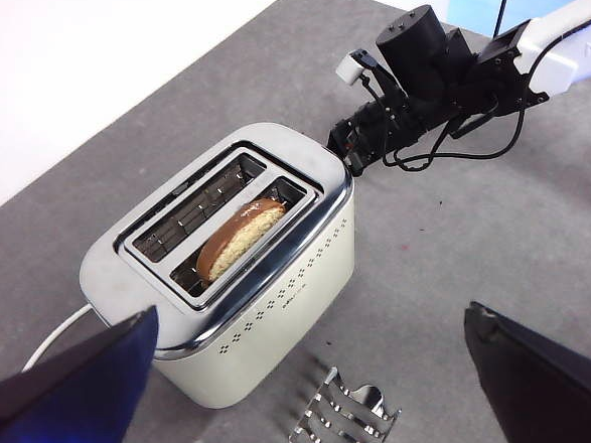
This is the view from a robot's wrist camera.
Give the depth of the surface at [350, 105] relative to the camera. Answer in a sentence. The camera is separated from the surface at [350, 105] by 0.758 m.
Give an estimate of the distance between the surface at [266, 19] and the surface at [522, 225]. Answer in a sentence. The distance separating the surface at [266, 19] and the surface at [522, 225] is roughly 0.639 m.
Check if the surface at [295, 271] is closer to camera than the surface at [238, 156]. True or false? True
Let me know whether the surface at [491, 98] is farther from the camera than 0.9 m. True or false? False
The surface at [266, 19] vs the surface at [522, 225]: is the first one farther from the camera? True or false? True
How far is the surface at [275, 28] from me, looking through this camera? Answer in a sentence. As far as I can tell, the surface at [275, 28] is 0.906 m from the camera.
